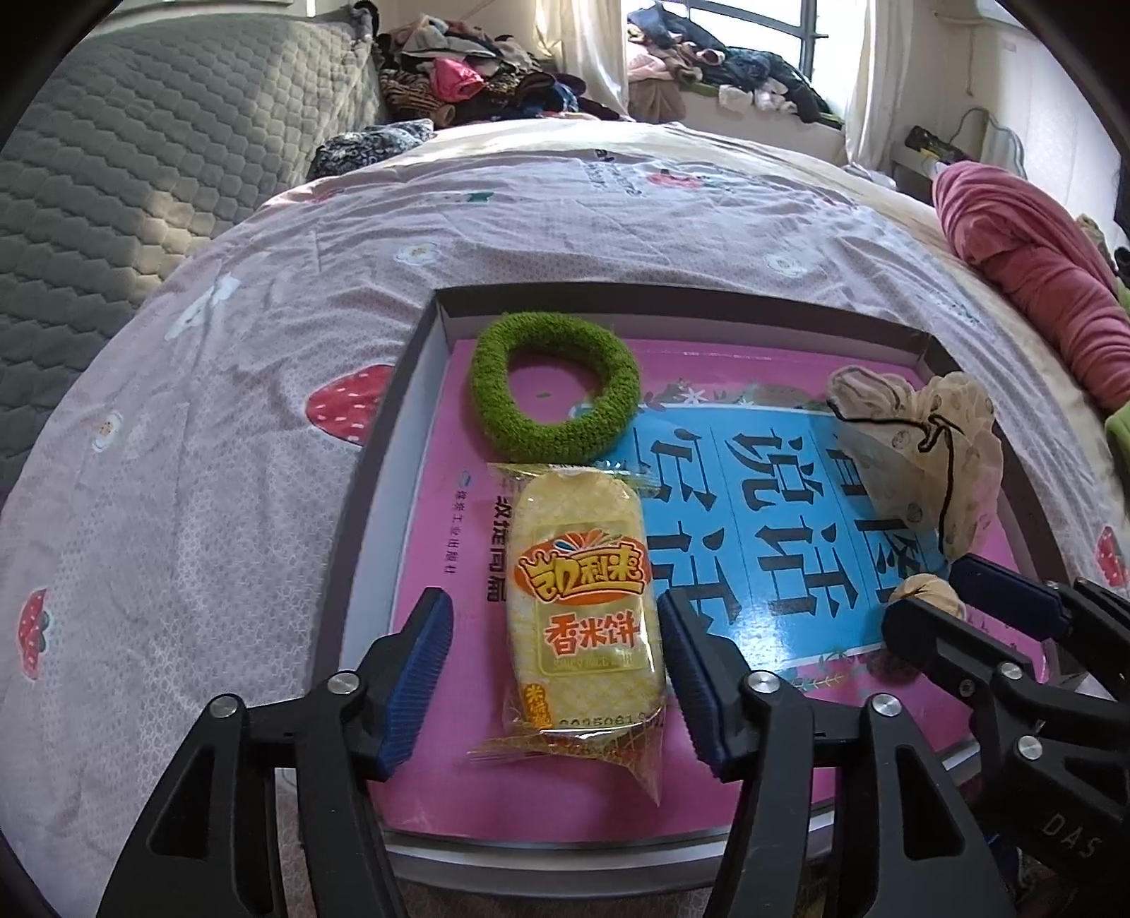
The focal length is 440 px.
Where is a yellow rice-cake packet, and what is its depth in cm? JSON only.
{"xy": [583, 619], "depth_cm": 10.4}
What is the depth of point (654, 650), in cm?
10.2
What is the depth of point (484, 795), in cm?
9.8
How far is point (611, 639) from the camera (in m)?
0.102
